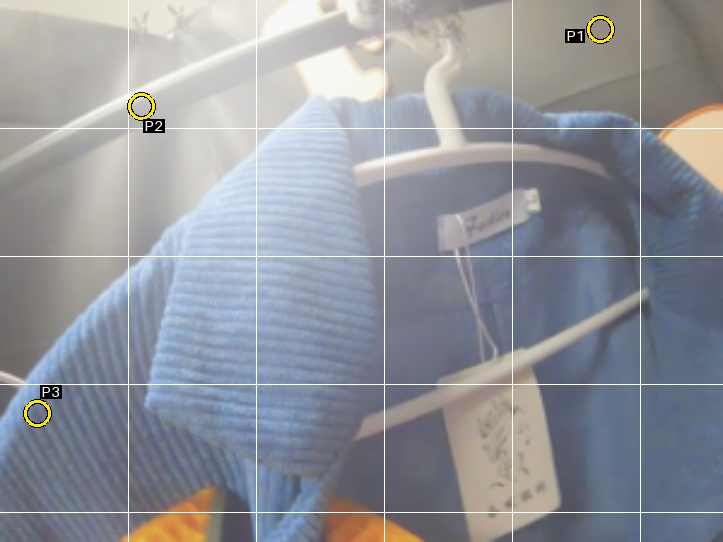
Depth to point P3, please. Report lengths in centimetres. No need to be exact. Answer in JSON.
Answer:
{"value_cm": 10}
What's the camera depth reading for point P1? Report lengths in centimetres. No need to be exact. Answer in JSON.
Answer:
{"value_cm": 52}
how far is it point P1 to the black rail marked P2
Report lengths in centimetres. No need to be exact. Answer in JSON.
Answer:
{"value_cm": 61}
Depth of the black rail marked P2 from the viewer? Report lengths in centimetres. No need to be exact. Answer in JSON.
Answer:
{"value_cm": 17}
